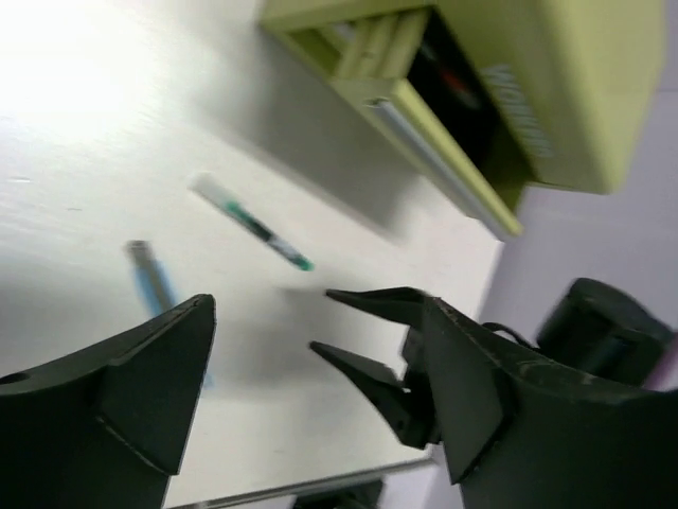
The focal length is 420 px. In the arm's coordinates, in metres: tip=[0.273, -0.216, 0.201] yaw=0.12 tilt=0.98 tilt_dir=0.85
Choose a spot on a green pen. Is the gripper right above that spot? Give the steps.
Green pen: at (206, 186)
Spot straight below the gripper: (112, 226)
Error right in the picture ≈ 0.070 m
Error up in the picture ≈ 0.021 m
Picture right, in the arm's axes = (cos(yaw), sin(yaw)) = (cos(0.12), sin(0.12)) = (0.993, 0.120)
Picture up, in the arm's axes = (-sin(yaw), cos(yaw)) = (-0.120, 0.993)
Move = error right · picture right + error up · picture up = 0.070 · (0.993, 0.120) + 0.021 · (-0.120, 0.993) = (0.067, 0.029) m
Target = tip + move = (0.273, -0.216) + (0.067, 0.029) = (0.340, -0.187) m
Length of the move = √(0.067² + 0.029²) = 0.073 m
Lined up (within 0.02 m)? 0.073 ≥ 0.02, so no
